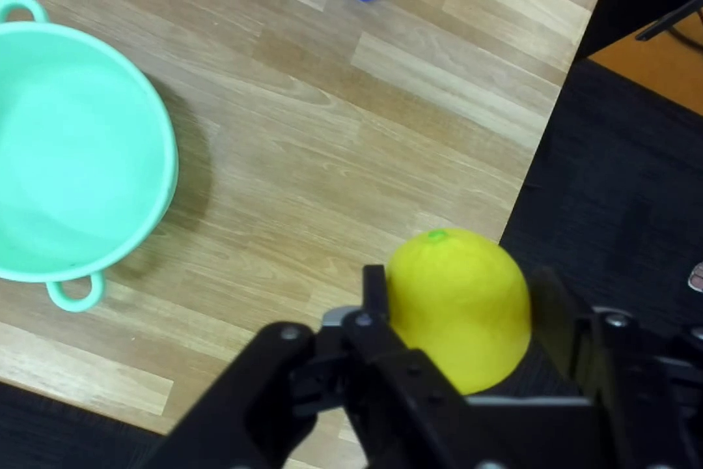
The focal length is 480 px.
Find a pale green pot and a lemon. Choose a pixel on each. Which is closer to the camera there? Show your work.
Pale green pot: pixel (66, 150), depth ≈ 33.5 cm
Lemon: pixel (456, 319), depth ≈ 15.6 cm
Comparison: 15.6 < 33.5
Answer: lemon
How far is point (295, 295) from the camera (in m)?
0.36
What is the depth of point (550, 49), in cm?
38.5
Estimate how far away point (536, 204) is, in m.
1.20
